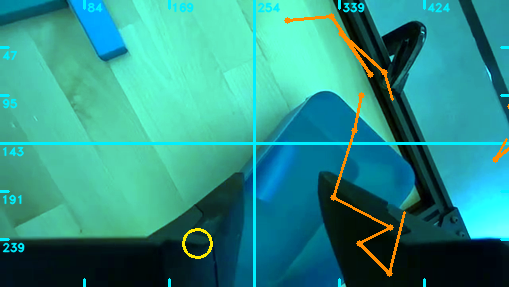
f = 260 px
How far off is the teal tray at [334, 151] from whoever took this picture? around 29.0 cm
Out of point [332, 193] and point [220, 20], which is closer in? point [332, 193]
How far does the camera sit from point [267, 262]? around 27.9 cm
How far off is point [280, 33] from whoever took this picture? around 27.5 cm
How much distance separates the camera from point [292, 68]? around 27.9 cm
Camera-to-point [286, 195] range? around 28.1 cm
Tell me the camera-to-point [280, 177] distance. around 27.7 cm
